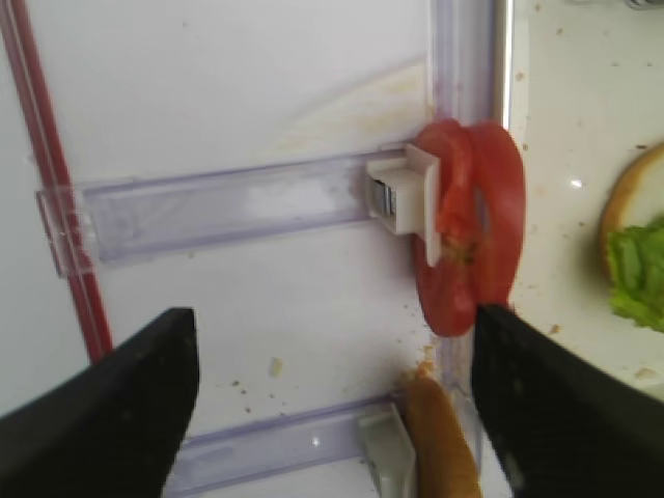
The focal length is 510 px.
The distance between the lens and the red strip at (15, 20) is 19 centimetres.
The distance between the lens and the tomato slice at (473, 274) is 19 centimetres.
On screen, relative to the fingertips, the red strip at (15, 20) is higher.
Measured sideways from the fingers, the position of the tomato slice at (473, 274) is 5 centimetres to the right.
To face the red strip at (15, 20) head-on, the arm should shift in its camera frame up.
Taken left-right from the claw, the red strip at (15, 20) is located 12 centimetres to the left.
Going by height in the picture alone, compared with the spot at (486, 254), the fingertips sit lower.
